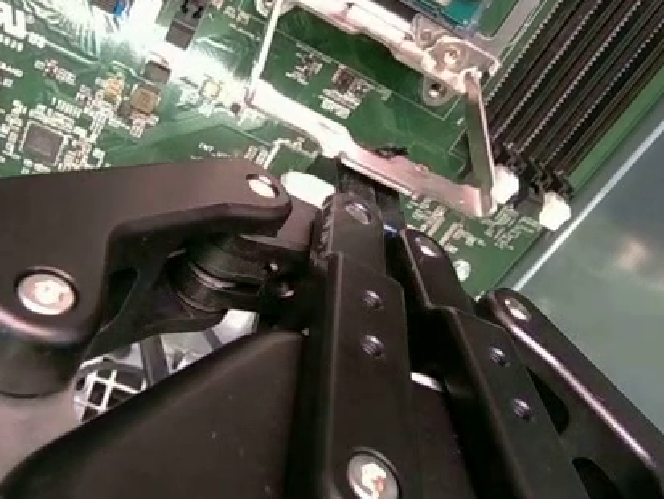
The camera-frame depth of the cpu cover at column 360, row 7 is 6.7 in.
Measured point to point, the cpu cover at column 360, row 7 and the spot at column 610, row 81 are 3.1 in apart.
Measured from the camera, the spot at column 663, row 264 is 7.0 in away.
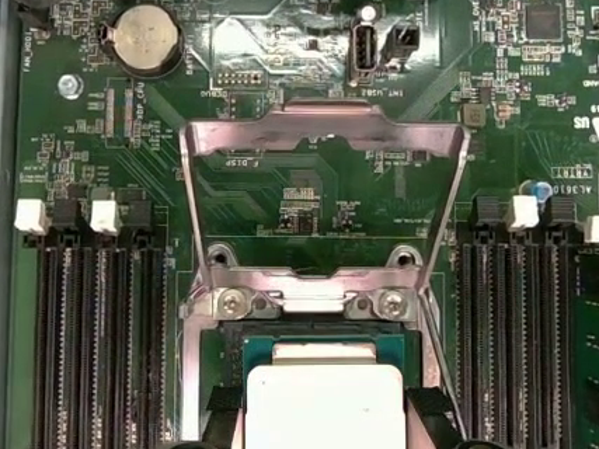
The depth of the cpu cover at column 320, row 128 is 6.7 in.
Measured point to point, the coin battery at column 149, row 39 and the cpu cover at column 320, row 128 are 2.3 in apart.
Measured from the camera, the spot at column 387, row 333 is 6.3 in away.
